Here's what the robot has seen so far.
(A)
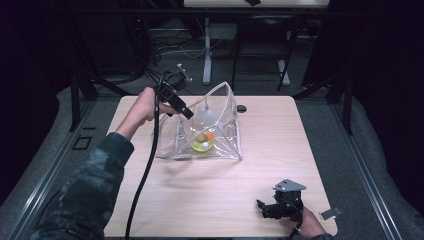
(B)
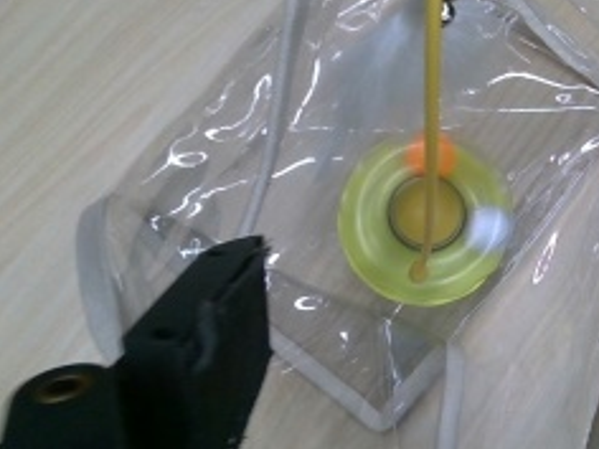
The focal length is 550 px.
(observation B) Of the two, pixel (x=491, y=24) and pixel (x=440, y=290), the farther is pixel (x=491, y=24).
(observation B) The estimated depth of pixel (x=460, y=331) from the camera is 11.8 inches.
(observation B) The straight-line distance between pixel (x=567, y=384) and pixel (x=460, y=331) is 2.7 inches.
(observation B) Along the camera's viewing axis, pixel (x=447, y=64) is 12.8 inches out.
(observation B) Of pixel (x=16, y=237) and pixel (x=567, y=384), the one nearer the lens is pixel (x=567, y=384).
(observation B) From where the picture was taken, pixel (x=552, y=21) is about 12.6 inches away.
